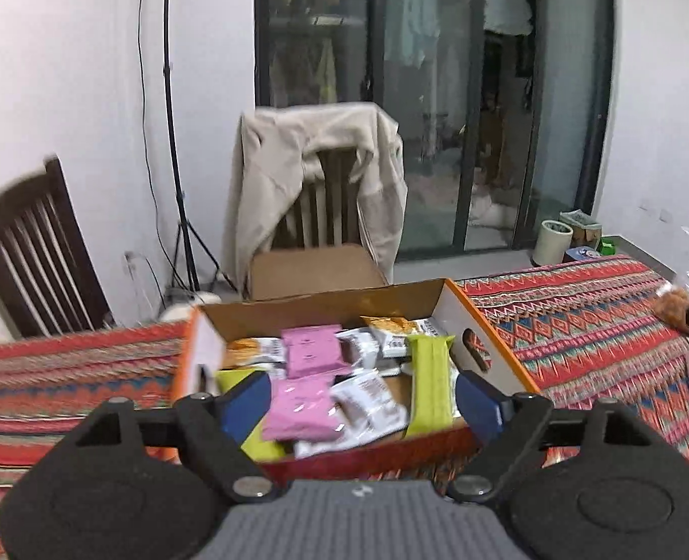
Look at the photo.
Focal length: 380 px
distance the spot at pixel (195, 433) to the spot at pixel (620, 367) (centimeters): 53.7
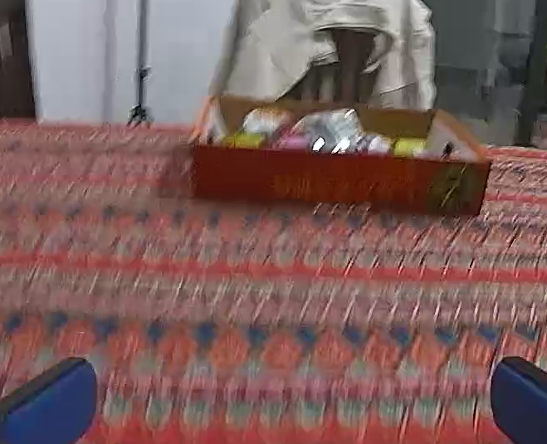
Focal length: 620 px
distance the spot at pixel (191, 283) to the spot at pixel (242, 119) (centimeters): 39.9
